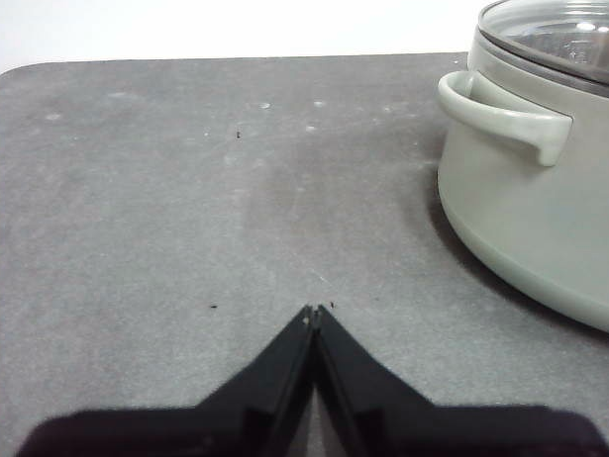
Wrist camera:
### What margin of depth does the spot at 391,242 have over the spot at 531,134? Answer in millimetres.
120

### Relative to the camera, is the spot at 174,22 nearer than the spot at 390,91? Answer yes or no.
No.

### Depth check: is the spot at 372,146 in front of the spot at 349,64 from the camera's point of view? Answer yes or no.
Yes.

